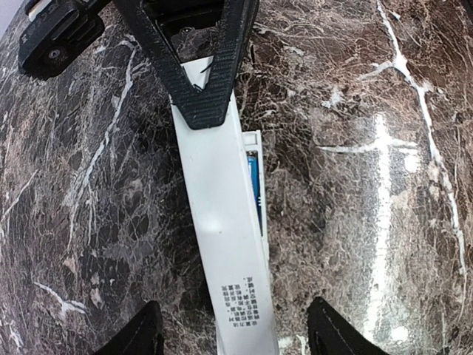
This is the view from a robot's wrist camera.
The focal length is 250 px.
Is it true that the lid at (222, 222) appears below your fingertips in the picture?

no

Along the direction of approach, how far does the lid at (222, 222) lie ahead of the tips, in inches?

1.1 in

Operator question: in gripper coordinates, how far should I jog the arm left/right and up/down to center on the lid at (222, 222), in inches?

0.2 in left and 1.1 in up

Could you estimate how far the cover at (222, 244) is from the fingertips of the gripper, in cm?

3.0 cm

